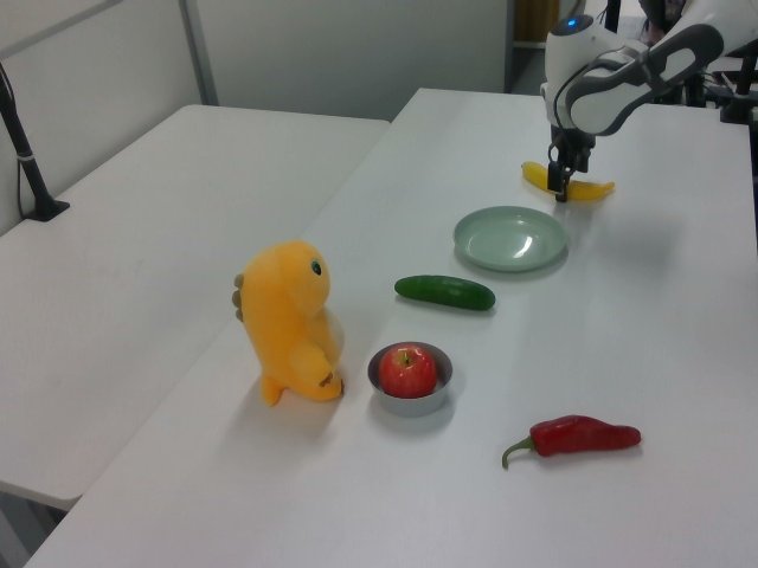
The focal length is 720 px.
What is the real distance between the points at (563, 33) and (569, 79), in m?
0.076
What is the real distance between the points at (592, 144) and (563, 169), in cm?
13.4
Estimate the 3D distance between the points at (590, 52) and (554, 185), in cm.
26.8
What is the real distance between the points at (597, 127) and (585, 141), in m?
0.185
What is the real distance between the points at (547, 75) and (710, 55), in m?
0.297
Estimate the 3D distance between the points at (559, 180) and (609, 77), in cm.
27.4
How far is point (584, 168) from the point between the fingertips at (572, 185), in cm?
4.5
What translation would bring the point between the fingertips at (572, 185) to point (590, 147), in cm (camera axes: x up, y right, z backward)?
7.3, 3.1, 1.3
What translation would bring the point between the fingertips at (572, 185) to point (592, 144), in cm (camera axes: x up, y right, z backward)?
7.7, 3.5, 1.6
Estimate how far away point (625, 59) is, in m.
1.140
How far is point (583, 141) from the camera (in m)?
1.311
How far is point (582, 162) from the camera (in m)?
1.436
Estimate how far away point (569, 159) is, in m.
1.341
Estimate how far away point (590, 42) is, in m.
1.161
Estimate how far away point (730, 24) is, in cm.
96.8
